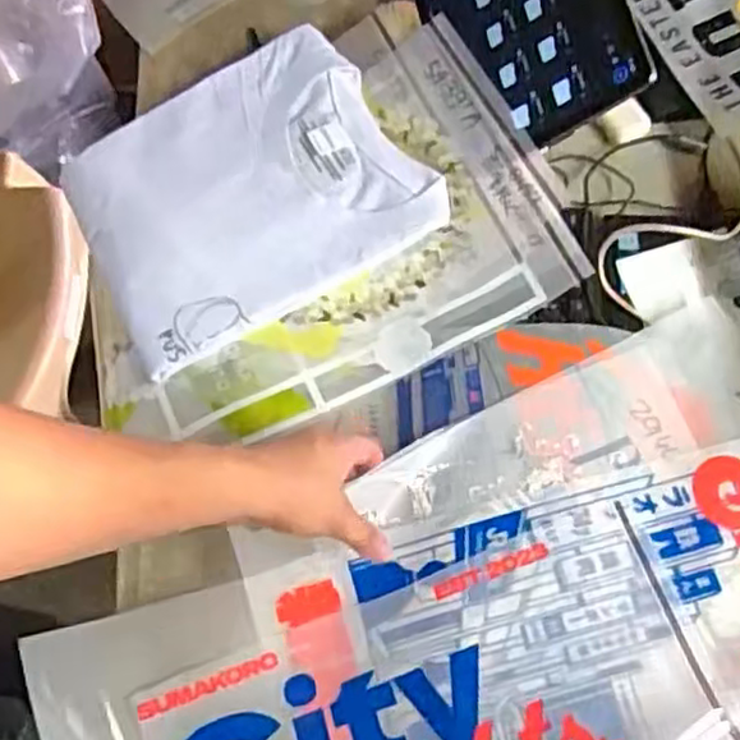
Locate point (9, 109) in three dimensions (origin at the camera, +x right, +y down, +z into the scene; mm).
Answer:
(-520, -380, 1263)

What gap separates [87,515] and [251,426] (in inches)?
9.13

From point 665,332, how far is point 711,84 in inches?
9.54

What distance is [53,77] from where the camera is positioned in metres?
1.230

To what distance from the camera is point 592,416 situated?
619 millimetres

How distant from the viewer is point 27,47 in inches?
46.77

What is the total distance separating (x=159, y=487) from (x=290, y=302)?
0.836 feet

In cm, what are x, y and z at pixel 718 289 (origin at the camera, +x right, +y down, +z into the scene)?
(28.1, -6.5, 66.8)

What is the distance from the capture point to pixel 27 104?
49.42 inches

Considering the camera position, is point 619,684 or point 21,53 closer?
point 619,684

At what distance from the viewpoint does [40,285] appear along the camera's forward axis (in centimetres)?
112.3

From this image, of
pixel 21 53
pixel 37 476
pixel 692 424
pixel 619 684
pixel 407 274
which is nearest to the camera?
pixel 37 476

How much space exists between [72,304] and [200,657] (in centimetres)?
64.4

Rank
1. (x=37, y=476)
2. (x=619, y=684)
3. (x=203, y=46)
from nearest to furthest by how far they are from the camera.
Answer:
(x=37, y=476) → (x=619, y=684) → (x=203, y=46)

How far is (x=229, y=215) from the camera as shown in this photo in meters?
0.695

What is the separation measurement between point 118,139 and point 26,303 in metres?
0.489

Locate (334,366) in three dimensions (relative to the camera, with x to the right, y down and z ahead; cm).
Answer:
(-2.7, -0.4, 66.7)

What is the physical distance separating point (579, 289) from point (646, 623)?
0.807 feet

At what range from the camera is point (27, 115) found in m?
1.278

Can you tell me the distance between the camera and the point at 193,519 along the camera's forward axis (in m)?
0.478

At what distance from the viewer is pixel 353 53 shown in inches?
29.02

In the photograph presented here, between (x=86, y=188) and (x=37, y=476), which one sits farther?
(x=86, y=188)

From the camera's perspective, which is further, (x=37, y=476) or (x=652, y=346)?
(x=652, y=346)
